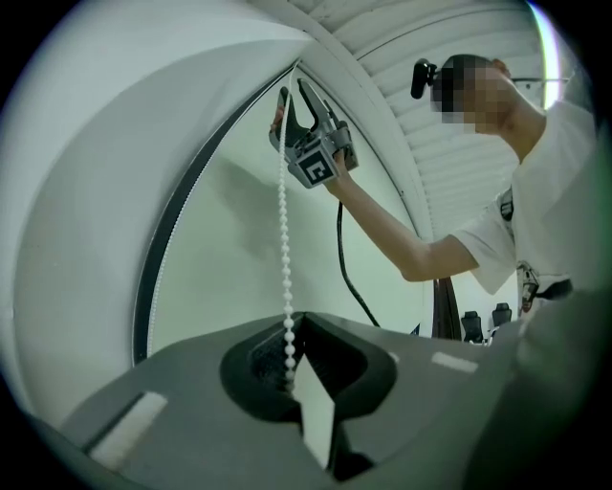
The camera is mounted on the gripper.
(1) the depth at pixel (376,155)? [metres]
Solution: 1.017
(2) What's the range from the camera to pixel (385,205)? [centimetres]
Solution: 91.6
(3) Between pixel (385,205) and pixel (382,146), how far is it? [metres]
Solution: 0.526
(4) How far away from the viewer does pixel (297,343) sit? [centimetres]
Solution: 9.1
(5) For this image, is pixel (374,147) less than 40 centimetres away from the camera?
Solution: Nope
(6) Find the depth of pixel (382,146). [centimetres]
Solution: 96.3
